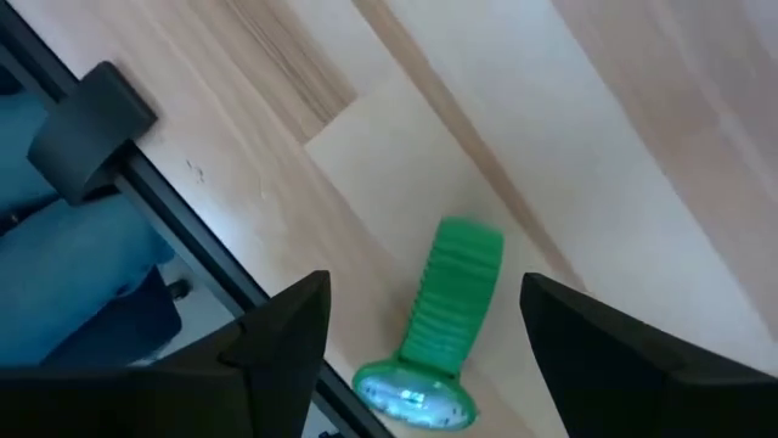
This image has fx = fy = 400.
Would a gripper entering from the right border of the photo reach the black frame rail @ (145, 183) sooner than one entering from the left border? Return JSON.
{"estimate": "no"}
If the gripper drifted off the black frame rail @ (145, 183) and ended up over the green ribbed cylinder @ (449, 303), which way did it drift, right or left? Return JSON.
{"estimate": "right"}
